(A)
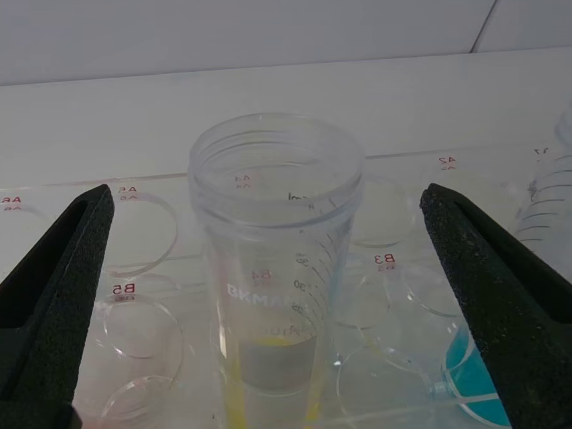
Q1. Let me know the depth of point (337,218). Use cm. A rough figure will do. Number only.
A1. 21

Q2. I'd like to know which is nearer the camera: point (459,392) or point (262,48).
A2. point (459,392)

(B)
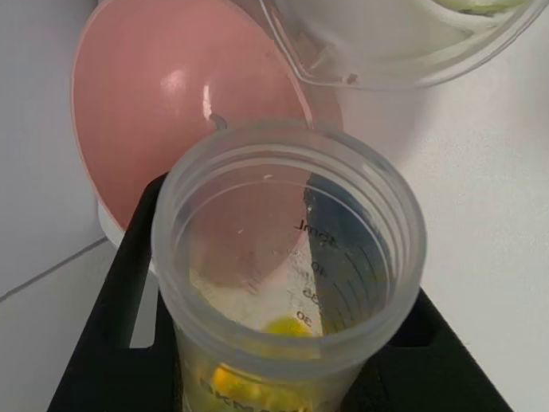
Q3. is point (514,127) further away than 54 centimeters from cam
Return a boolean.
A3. False

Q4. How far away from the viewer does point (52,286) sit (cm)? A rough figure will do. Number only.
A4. 41

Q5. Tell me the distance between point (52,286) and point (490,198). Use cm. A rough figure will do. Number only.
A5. 33

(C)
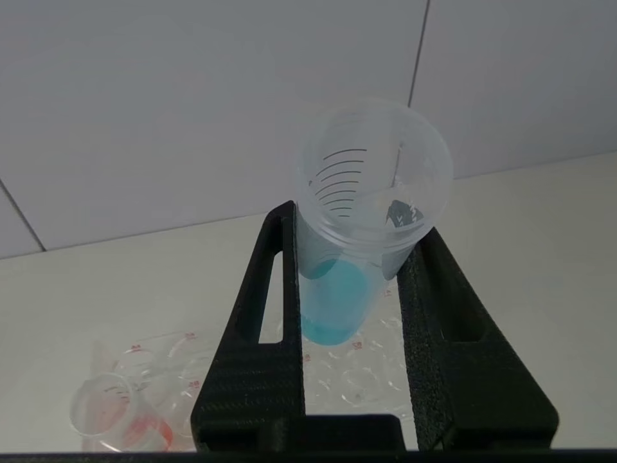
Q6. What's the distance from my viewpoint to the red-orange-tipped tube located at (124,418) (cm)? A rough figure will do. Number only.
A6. 29

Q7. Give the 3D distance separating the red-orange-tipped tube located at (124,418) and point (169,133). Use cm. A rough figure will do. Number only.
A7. 24

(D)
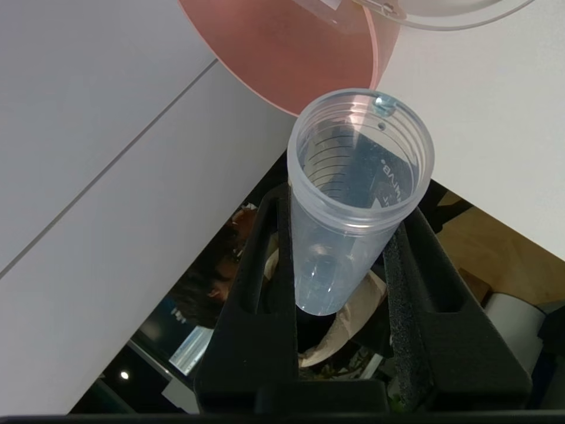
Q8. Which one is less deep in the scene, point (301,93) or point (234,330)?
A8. point (234,330)

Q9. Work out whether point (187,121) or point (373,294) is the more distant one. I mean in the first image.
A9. point (187,121)

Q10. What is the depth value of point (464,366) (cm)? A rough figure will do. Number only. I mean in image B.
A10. 8

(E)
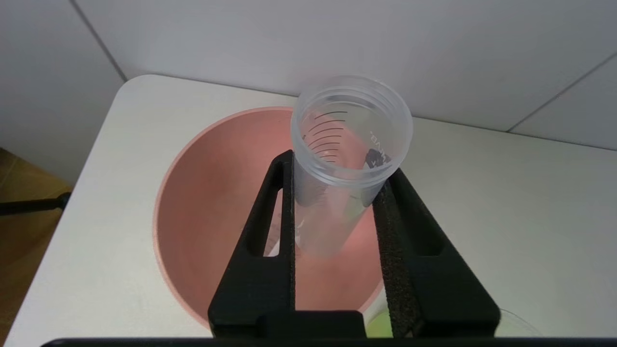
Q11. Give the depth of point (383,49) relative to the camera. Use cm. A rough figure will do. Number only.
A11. 24

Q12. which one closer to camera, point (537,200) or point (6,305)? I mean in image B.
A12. point (537,200)

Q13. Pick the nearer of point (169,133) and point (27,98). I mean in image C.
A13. point (27,98)

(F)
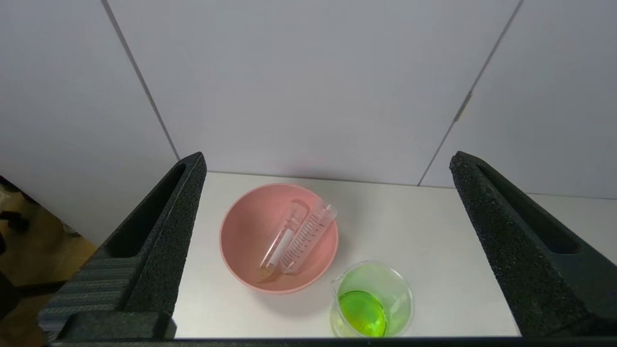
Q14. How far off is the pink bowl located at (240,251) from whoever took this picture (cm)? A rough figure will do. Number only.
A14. 43

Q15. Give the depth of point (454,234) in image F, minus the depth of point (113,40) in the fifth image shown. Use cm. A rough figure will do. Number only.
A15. 22

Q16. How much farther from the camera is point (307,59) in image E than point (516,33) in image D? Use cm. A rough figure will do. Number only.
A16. 6

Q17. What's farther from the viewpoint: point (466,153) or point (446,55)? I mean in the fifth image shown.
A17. point (466,153)

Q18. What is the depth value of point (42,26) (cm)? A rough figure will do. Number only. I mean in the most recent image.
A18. 32

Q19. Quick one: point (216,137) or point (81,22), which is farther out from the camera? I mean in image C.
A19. point (216,137)

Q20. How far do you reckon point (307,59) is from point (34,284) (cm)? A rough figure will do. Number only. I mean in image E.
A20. 28

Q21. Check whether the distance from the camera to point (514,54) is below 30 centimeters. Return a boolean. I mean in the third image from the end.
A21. True

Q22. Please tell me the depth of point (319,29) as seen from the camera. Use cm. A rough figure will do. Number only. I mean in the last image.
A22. 31

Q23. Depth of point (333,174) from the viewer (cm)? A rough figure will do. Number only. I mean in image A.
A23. 23

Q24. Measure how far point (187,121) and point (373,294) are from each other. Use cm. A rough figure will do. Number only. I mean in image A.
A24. 15

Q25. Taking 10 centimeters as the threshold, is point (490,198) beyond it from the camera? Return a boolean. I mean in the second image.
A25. True

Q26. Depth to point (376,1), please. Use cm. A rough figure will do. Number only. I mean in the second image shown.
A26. 24

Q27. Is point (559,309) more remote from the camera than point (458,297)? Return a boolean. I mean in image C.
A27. True

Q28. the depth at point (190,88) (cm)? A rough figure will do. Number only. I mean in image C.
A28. 36

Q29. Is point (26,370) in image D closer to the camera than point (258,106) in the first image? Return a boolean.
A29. False

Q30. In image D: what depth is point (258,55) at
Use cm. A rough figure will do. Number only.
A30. 27

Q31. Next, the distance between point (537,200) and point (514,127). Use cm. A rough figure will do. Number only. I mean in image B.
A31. 3

